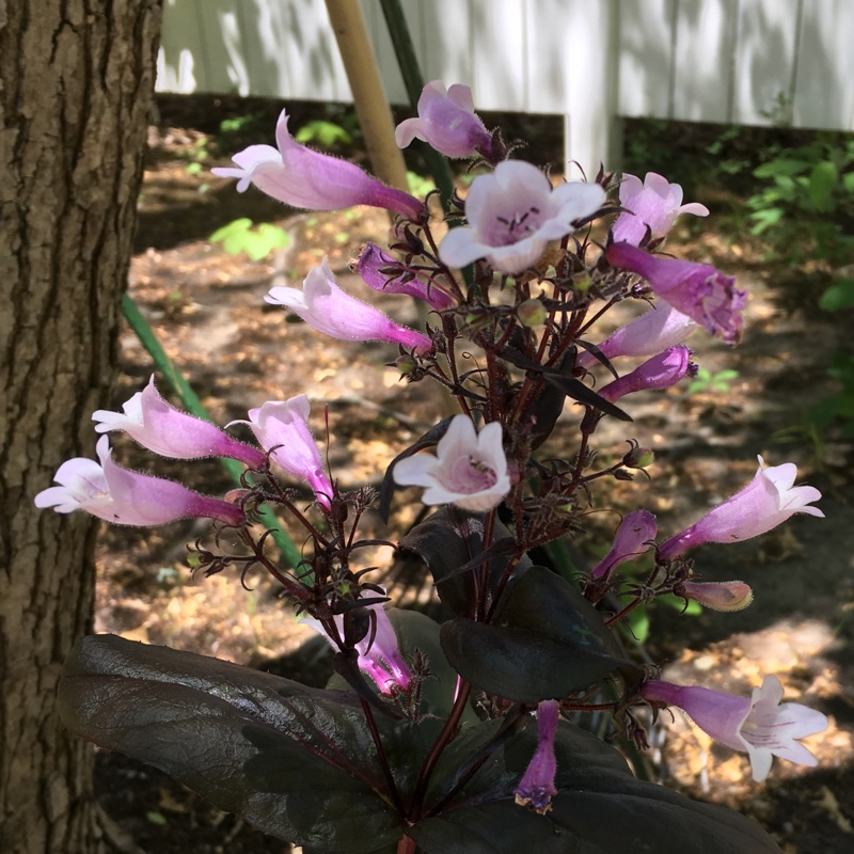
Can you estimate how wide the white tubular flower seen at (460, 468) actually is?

1.7 centimetres

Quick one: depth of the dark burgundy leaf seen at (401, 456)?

24.5 centimetres

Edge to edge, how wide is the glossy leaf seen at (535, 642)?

2.1 centimetres

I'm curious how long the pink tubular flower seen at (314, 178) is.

3.2 centimetres

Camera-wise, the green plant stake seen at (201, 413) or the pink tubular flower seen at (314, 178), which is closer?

The pink tubular flower

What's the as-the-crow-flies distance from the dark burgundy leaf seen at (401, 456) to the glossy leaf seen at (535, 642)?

3.7 centimetres

